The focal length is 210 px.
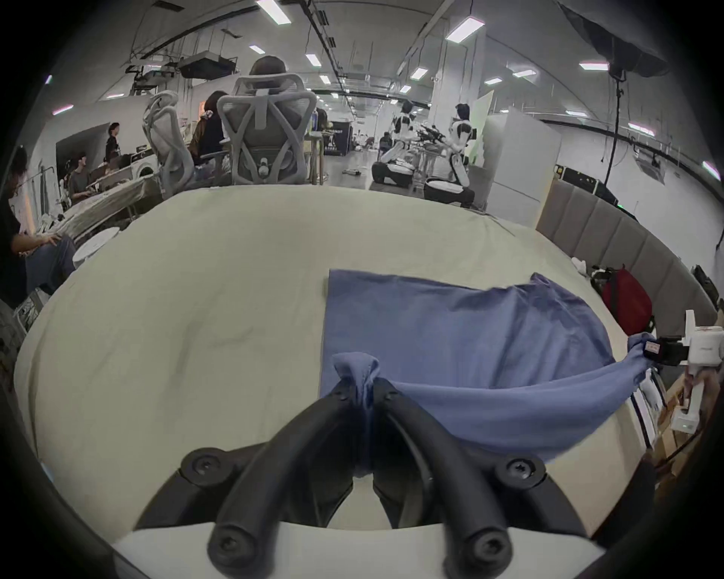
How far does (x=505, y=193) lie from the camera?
2499mm

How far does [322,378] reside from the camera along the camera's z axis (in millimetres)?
211

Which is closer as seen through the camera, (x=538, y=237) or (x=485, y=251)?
(x=485, y=251)

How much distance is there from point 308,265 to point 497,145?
11.354 ft

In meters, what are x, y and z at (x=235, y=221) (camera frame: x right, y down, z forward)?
(-0.346, -0.189, 0.502)

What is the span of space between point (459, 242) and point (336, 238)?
0.343m

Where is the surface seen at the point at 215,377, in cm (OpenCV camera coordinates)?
(-16.1, 9.6, 18.7)

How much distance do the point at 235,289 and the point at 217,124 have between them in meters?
1.463

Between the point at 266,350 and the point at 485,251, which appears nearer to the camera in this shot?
the point at 266,350

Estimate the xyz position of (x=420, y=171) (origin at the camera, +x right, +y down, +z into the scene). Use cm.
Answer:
(103.8, -213.1, 339.0)

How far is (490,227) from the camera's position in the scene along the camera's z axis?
2.536 feet

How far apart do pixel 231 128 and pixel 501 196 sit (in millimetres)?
3290

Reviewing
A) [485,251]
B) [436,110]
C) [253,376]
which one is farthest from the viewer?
[436,110]

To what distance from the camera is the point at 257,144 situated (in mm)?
897

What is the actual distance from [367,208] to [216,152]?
1.245 meters

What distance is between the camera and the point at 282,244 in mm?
422

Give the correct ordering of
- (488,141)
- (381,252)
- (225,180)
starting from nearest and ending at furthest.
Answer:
(381,252) → (225,180) → (488,141)

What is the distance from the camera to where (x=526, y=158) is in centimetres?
209.3

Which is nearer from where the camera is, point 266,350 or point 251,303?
point 266,350

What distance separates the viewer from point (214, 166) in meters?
1.105

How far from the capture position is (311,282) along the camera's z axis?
33.4 cm

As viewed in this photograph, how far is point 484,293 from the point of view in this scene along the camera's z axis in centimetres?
35.1

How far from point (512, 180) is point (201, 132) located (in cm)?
357.8
